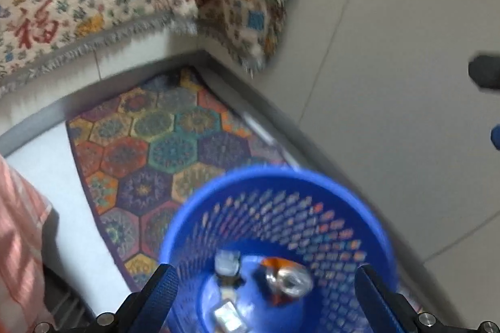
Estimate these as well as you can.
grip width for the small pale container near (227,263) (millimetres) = 44
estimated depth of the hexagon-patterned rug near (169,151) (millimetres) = 614
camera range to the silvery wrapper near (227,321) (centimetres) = 38.6
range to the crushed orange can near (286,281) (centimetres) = 39.9
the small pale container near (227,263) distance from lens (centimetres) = 41.9
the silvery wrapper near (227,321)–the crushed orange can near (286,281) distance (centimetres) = 12.3
